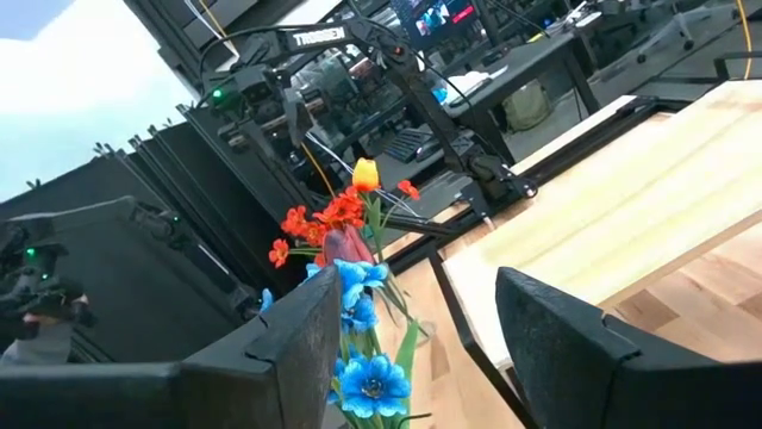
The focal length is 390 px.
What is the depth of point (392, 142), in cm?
174.1
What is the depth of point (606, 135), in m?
0.811
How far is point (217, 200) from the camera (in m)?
2.738
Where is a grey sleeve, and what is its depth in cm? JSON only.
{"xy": [45, 350], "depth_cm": 76.1}
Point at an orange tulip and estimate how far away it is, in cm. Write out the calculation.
Pixel: (366, 173)
Opposite edges: (366, 160), (366, 191)
Apparent size = 191 − 160 = 31 px
True size ≈ 4.5 cm
Depth = focal length × true size / apparent size = 390 × 4.5 / 31 = 56.6 cm
